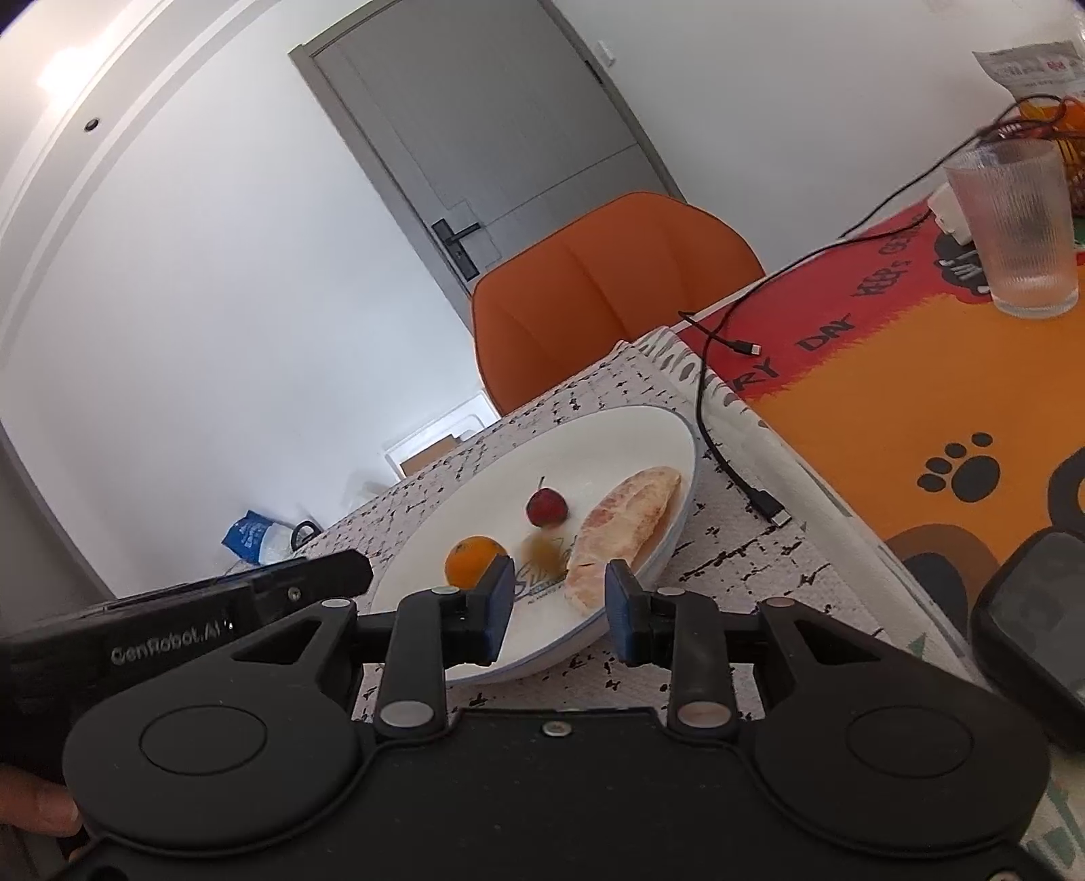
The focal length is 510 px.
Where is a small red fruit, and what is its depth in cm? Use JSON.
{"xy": [548, 509], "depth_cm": 30.3}
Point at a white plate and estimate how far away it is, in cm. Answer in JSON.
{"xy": [589, 454], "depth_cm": 31.8}
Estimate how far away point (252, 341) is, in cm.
166.1
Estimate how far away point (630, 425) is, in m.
0.297
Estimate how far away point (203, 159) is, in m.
1.361
